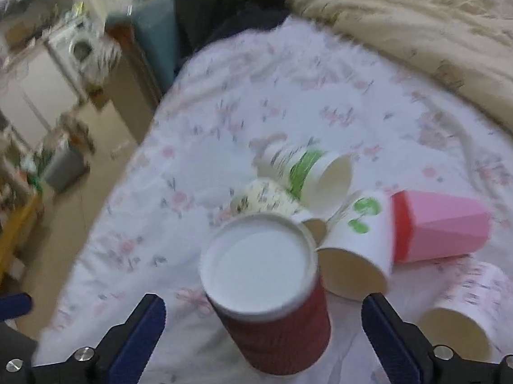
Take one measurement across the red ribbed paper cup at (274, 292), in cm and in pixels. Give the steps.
Actual span ≈ 5.2 cm
Edges: (213, 305), (321, 284)
Span in the image = √((321 - 213)² + (305 - 284)²) = 110 px
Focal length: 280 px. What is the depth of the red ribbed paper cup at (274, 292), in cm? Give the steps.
Distance from the camera = focal length · actual span / span in the image = 280 · 5.2 / 110 = 13.2 cm
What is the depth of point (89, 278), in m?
0.28
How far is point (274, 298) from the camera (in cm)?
12.3
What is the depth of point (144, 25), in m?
0.41
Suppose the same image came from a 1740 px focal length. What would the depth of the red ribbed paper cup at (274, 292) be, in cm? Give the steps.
Distance from the camera = focal length · actual span / span in the image = 1740 · 5.2 / 110 = 82.3 cm
